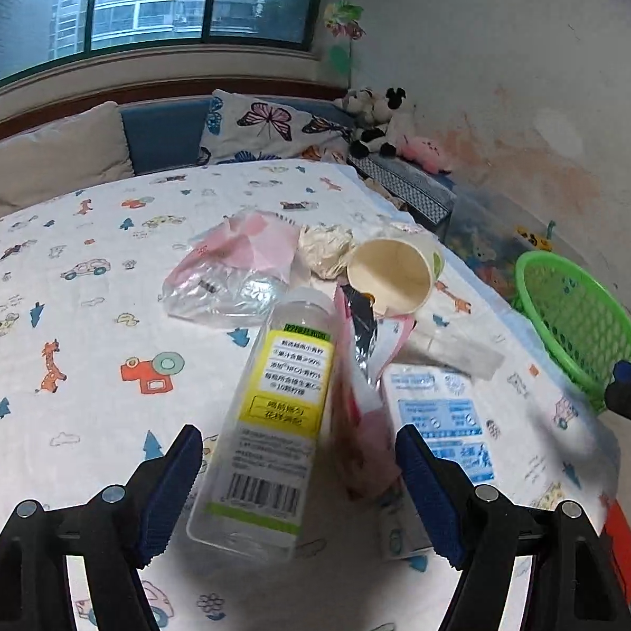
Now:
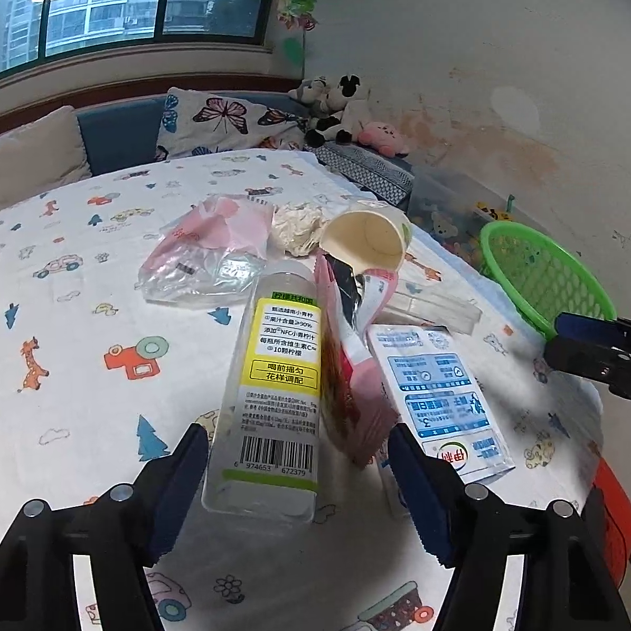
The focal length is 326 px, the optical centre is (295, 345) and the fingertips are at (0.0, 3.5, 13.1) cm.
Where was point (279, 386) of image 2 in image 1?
[276, 425]
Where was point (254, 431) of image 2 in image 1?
[245, 469]
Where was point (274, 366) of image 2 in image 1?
[274, 404]
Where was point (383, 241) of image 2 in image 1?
[412, 270]
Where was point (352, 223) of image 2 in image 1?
[381, 249]
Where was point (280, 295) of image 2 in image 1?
[293, 328]
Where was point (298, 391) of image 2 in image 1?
[294, 432]
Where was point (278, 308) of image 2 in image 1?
[288, 342]
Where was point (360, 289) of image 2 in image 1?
[375, 331]
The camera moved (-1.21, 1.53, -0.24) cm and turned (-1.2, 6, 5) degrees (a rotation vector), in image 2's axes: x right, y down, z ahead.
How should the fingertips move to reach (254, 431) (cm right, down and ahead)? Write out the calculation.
In image 1: (245, 469)
Lens distortion: too large to triangulate
Estimated depth: about 12.1 cm
Right of the camera = (x - centre x) * depth / focal length = (254 - 295) * 12.1 / 326 = -1.5 cm
Down from the camera = (y - centre y) * depth / focal length = (431 - 345) * 12.1 / 326 = 3.2 cm
Offset = (right, down, depth) - fingertips = (-1.5, 3.2, 12.1) - (0.0, 3.5, 13.1) = (-1.5, -0.3, -1.0) cm
Would the fingertips close on that exact spot? yes
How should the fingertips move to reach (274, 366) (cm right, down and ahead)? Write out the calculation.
In image 1: (274, 404)
Lens distortion: small
With the camera's turn undone = (274, 404) rotated by (1.2, -6, -5) degrees = (245, 401)
Parallax in y = 401 - 366 = 35 px
Pixels from centre = 401 - 345 = 56 px
Depth = (focal length * move down - pixels from centre * move ahead) / parallax = (326 * 1.53 - 56 * (-0.24)) / 35 = (498.78 - (-13.44)) / 35 = 512.22 / 35 = 14.6 cm
Right of the camera = (x - centre x) * depth / focal length = (274 - 295) * 14.6 / 326 = -0.9 cm
Down from the camera = (y - centre y) * depth / focal length = (366 - 345) * 14.6 / 326 = 0.9 cm
Offset = (right, down, depth) - fingertips = (-0.9, 0.9, 14.6) - (0.0, 3.5, 13.1) = (-0.9, -2.6, 1.5) cm
Would the fingertips close on that exact spot? no
